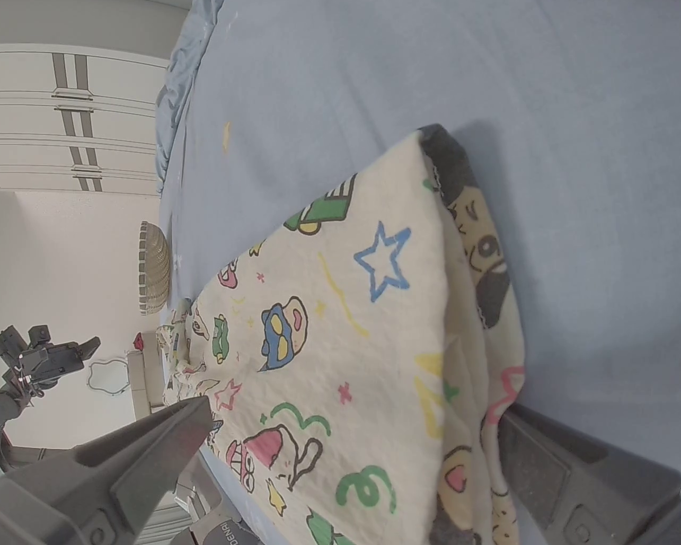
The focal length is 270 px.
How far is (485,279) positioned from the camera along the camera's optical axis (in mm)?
65

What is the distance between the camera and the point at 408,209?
0.220 ft

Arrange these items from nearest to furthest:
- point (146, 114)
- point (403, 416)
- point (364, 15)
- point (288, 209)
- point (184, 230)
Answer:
point (403, 416)
point (364, 15)
point (288, 209)
point (184, 230)
point (146, 114)

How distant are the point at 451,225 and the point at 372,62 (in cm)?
8.2

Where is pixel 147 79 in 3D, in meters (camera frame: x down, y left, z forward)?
(-0.969, 0.970, 1.007)

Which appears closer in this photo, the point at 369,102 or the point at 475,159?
the point at 475,159

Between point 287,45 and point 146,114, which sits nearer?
point 287,45

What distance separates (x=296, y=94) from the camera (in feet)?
0.47

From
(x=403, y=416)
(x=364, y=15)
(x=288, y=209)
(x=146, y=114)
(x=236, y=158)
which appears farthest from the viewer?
(x=146, y=114)

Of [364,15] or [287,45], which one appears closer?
[364,15]

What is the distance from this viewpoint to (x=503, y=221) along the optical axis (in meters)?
0.06

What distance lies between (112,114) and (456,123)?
1.92 m

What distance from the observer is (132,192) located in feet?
6.50

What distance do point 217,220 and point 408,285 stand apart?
0.843ft

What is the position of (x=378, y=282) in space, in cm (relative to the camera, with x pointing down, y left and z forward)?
(0.3, -1.1, 7.8)

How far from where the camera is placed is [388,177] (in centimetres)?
7.4

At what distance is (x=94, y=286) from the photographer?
2635mm

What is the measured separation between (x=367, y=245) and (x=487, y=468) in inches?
2.83

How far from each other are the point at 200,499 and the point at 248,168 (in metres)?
0.53

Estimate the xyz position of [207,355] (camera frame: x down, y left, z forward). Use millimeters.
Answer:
(87, 136, 259)

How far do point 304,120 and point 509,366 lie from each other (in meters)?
0.14

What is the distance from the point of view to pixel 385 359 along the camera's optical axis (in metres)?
0.07

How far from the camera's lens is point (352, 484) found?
7.2cm
